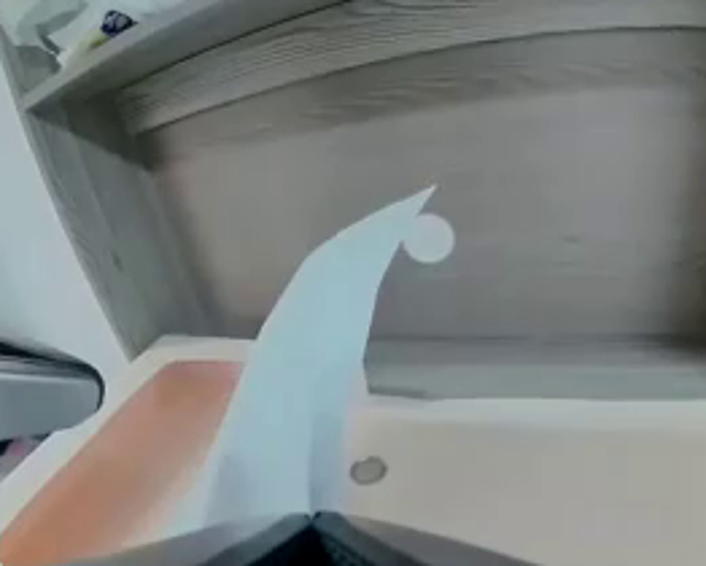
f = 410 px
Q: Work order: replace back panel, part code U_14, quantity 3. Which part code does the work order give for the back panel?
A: The work order gives the part code U_14.
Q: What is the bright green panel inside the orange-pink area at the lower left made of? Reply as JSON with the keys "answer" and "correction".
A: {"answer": null, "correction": "There is no bright green panel there; the area at the lower left is just a plain orange-pink surface with a pale rim."}
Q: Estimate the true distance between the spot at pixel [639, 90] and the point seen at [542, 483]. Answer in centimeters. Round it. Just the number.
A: 30
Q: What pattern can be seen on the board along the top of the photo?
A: It has a streaky wood-grain pattern.
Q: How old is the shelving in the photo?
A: I can't tell the age of the shelving from a photo.
